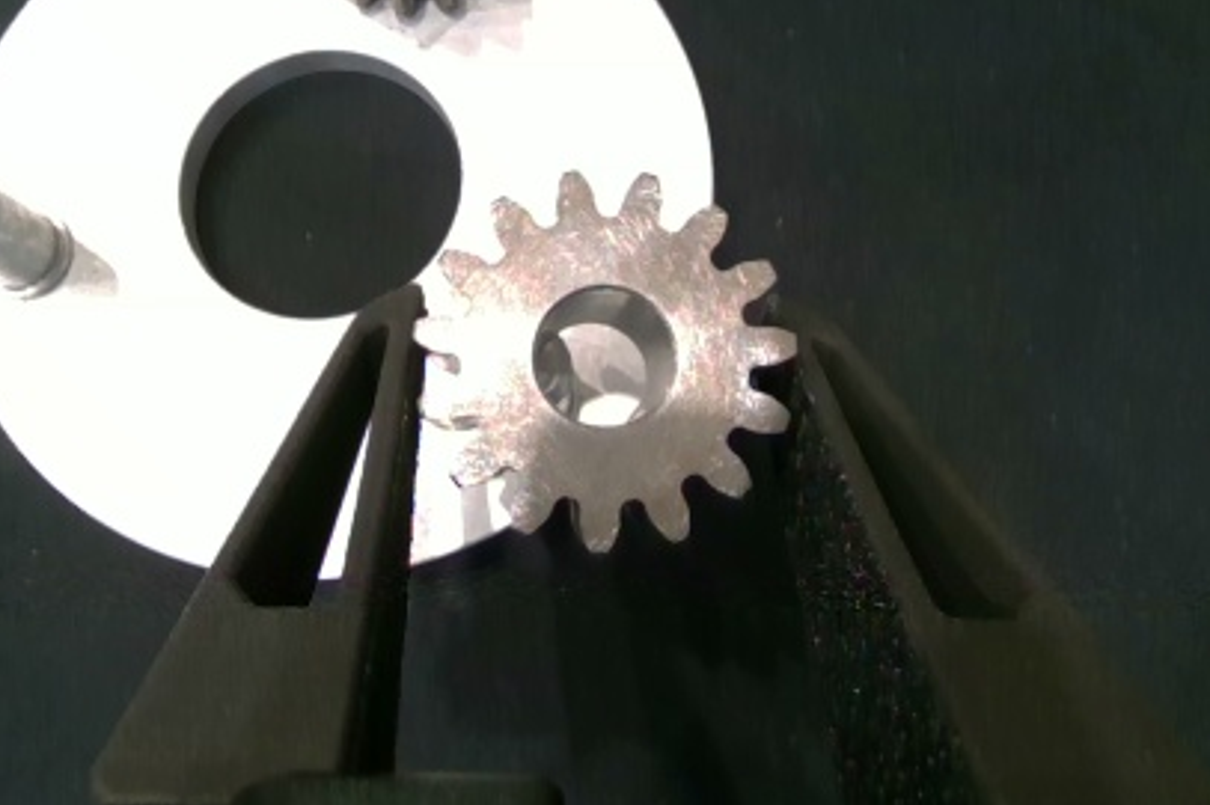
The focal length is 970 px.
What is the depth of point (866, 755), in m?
0.087
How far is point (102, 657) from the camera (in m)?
0.160
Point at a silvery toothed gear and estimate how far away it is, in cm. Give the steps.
Pixel: (602, 277)
Edges: (598, 548), (611, 218)
Apparent size = sqrt((611 - 598)^2 + (548 - 218)^2) = 330 px
Physical size ≈ 3.6 cm
Distance from the camera = focal length * physical size / apparent size = 970 * 3.6 / 330 = 10.6 cm
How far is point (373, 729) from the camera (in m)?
0.073
